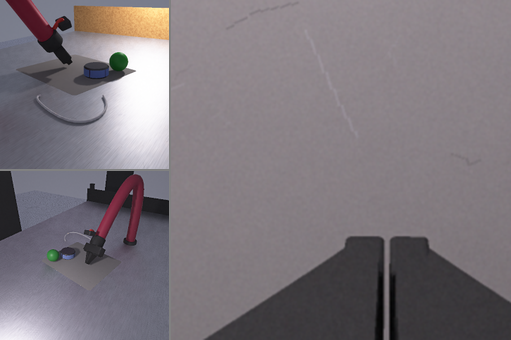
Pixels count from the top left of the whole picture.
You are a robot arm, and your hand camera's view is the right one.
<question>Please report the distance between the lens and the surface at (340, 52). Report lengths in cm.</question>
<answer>18.6 cm from the camera.</answer>
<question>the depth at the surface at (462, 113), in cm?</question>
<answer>The depth is 16.8 cm.</answer>
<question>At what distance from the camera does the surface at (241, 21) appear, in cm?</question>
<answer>20.1 cm.</answer>
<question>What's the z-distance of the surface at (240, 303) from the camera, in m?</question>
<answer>Close to 0.170 m.</answer>
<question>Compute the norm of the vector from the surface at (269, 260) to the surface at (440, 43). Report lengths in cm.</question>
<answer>~7.1 cm</answer>
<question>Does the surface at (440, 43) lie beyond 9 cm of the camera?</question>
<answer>Yes.</answer>
